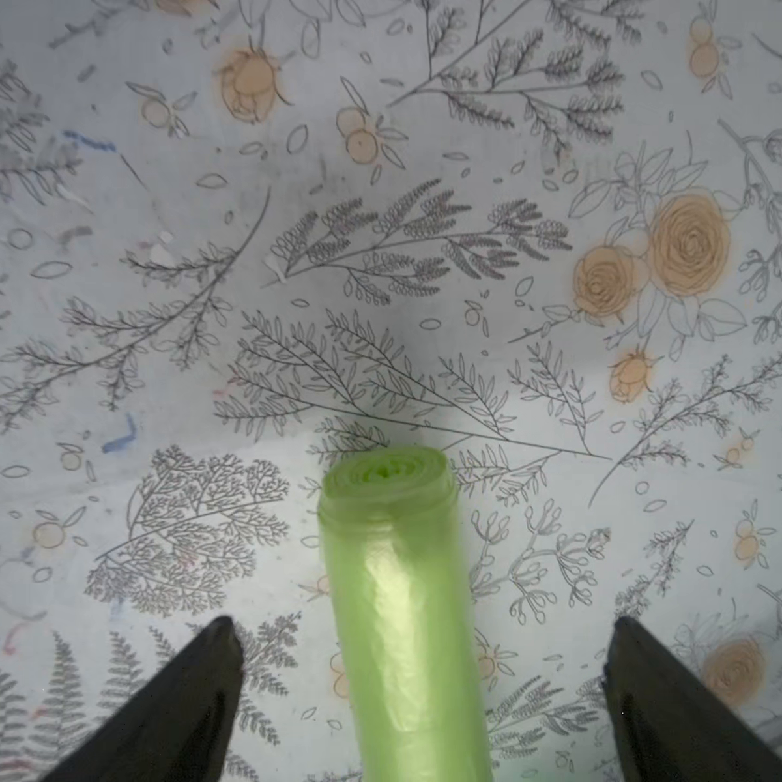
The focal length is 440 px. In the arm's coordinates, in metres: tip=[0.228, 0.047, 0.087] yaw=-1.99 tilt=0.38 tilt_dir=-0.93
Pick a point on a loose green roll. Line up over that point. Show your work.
Loose green roll: pixel (399, 610)
Spot straight below the gripper: (404, 564)
Error right in the image ≈ -0.002 m
Error up in the image ≈ -0.014 m
Image right, in the arm's axes = (cos(yaw), sin(yaw)) = (cos(-1.99), sin(-1.99)) = (-0.407, -0.913)
Image up, in the arm's axes = (-sin(yaw), cos(yaw)) = (0.913, -0.407)
Move = error right × image right + error up × image up = -0.002 × (-0.407, -0.913) + (-0.014) × (0.913, -0.407) = (-0.012, 0.008) m
Target = tip + move = (0.228, 0.047) + (-0.012, 0.008) = (0.216, 0.055) m
Distance to move = √((-0.012)² + 0.008²) = 0.014 m
Lined up before moving (within 0.02 m)? 0.014 < 0.02, so yes
